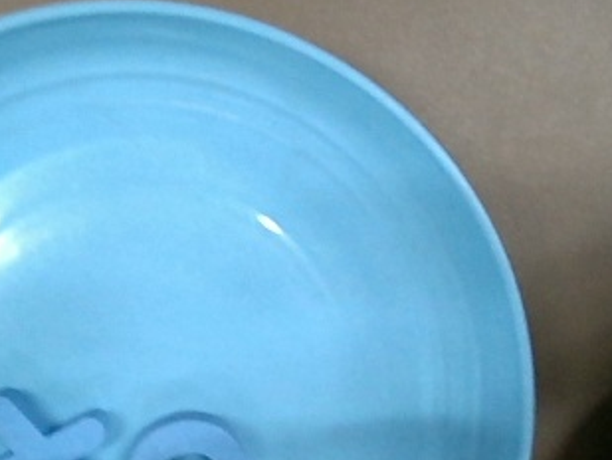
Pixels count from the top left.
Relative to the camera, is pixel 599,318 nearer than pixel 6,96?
no

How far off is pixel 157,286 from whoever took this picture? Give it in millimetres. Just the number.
199

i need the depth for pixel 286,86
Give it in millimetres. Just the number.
189

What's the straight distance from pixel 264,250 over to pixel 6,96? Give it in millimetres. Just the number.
75

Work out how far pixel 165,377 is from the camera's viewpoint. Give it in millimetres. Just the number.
200

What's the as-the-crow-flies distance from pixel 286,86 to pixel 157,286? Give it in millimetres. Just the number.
61

